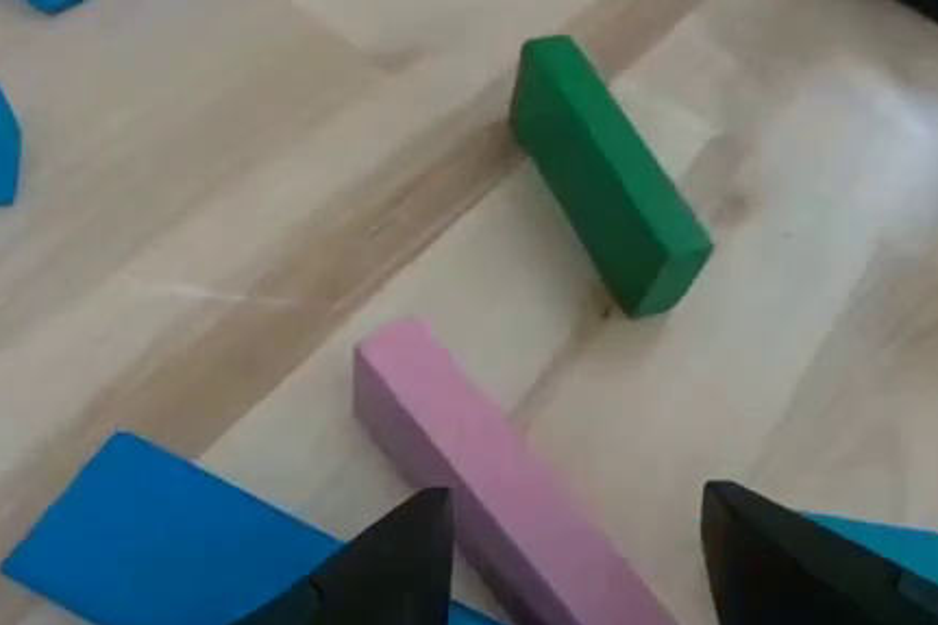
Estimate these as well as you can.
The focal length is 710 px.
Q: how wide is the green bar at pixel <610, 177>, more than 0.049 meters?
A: No
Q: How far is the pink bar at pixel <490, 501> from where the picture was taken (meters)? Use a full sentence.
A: The depth of the pink bar at pixel <490, 501> is 0.117 meters.
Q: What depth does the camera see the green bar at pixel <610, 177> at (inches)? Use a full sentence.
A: From the viewpoint of this photo, the green bar at pixel <610, 177> is 6.4 inches away.
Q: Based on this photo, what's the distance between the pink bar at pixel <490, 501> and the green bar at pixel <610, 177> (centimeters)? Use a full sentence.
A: The pink bar at pixel <490, 501> and the green bar at pixel <610, 177> sit about 8.7 centimeters from each other.
